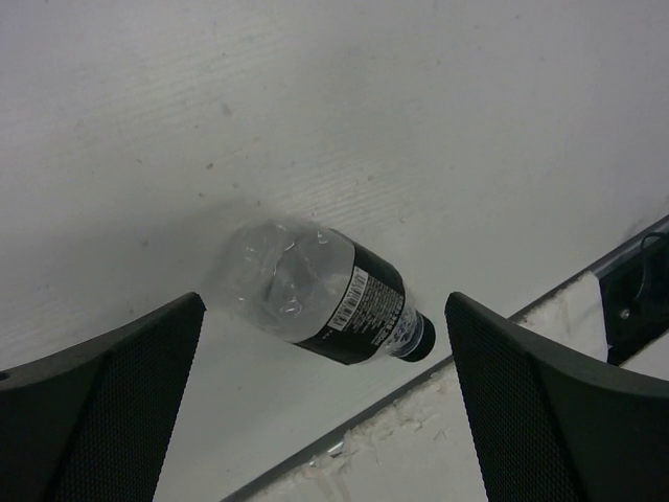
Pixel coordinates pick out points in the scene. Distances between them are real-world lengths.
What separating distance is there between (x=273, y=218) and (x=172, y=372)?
0.12 m

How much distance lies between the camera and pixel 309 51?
0.714 feet

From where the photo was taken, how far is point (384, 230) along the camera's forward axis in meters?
0.26

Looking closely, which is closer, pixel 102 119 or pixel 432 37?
pixel 102 119

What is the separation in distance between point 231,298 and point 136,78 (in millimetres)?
118

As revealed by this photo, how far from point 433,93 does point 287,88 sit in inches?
3.76

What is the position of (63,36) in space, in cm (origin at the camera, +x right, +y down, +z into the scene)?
(-11.9, -9.3, 17.2)

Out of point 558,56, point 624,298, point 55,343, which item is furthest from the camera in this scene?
point 624,298

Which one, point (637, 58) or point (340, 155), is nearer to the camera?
point (340, 155)

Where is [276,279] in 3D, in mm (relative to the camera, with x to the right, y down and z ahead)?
(-27, 11, 173)

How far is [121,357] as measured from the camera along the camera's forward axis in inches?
3.74

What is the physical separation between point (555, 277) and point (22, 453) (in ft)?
1.18

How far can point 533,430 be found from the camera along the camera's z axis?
88 mm

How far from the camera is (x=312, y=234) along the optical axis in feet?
0.60

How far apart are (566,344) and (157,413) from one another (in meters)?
0.35

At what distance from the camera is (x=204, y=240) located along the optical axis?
0.21 m

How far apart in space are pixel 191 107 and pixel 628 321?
16.47 inches

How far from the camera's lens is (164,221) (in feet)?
0.67

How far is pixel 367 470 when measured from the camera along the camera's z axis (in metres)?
0.29

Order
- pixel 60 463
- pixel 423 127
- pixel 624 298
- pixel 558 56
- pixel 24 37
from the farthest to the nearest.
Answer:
pixel 624 298, pixel 558 56, pixel 423 127, pixel 24 37, pixel 60 463

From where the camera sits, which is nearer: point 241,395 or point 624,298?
point 241,395

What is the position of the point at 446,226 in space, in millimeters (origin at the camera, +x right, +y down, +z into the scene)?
(73, -19, 280)

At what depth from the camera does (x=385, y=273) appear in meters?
0.21
